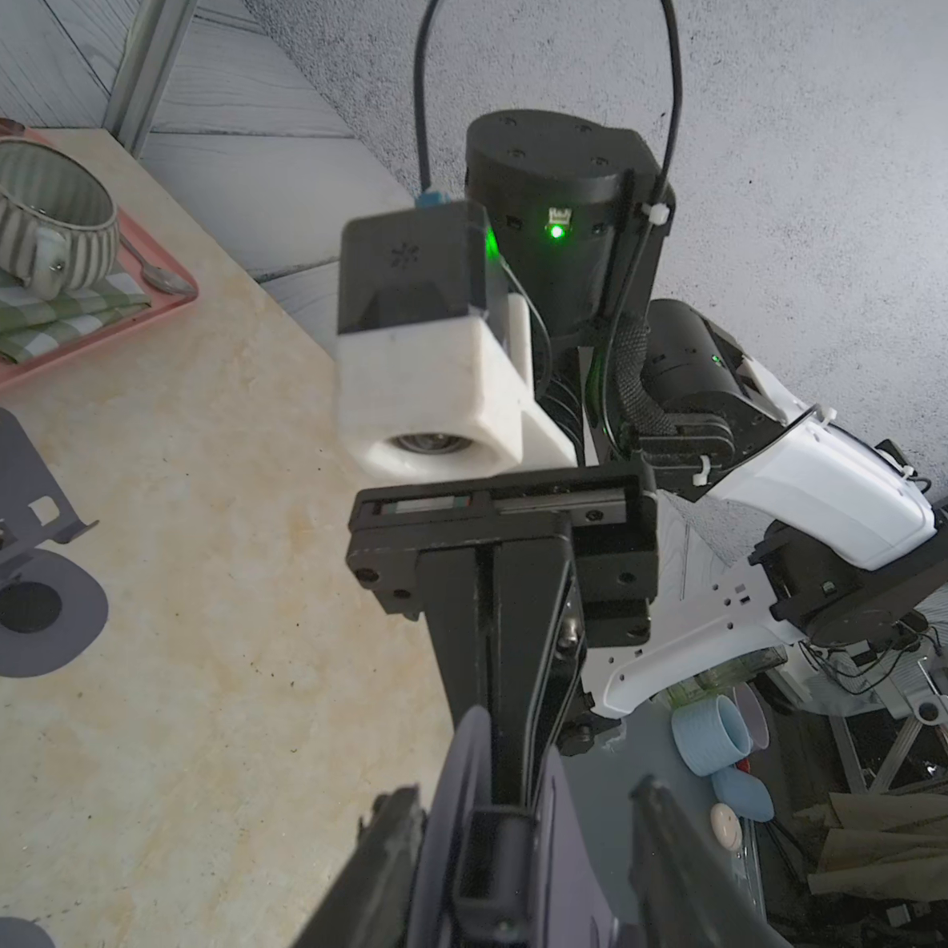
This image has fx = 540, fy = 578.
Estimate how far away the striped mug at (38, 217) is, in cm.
44.0
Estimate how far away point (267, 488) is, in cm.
54.7
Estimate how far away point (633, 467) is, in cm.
16.2
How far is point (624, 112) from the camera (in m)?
0.55
